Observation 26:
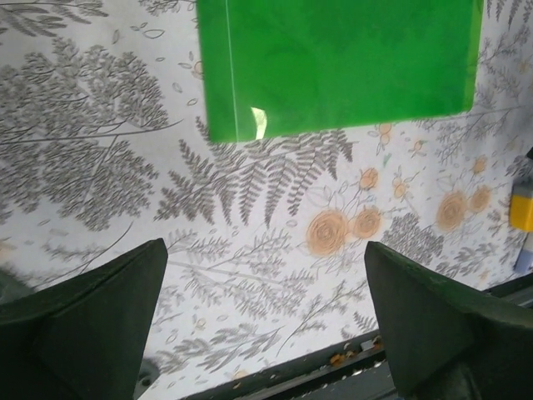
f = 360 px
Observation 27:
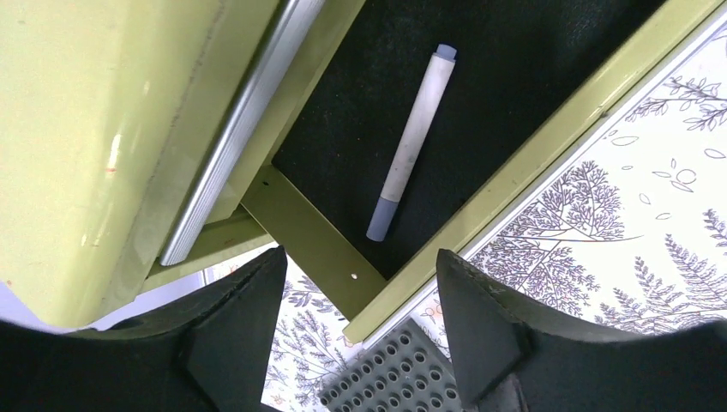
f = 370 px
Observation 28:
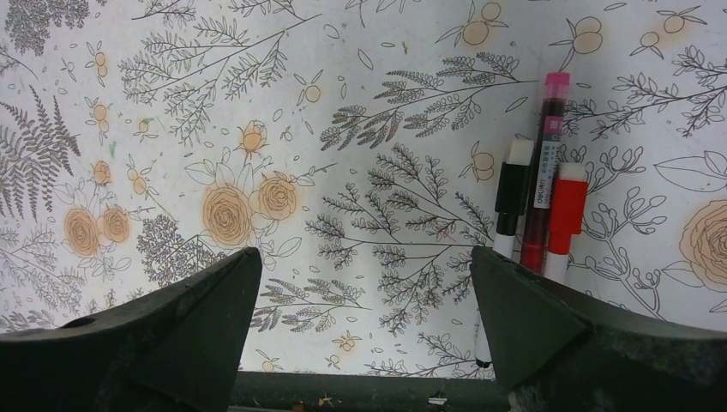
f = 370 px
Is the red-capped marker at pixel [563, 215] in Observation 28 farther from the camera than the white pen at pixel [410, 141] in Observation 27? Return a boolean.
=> False
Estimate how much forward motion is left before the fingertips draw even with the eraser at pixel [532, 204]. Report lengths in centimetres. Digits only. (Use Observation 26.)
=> 15.9
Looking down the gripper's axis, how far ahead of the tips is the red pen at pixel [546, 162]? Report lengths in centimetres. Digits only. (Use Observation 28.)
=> 3.9
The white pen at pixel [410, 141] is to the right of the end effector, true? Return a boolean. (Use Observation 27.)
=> True
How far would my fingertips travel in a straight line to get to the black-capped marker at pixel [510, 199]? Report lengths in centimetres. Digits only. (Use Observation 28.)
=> 7.3
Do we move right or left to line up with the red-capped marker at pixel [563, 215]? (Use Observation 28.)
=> right
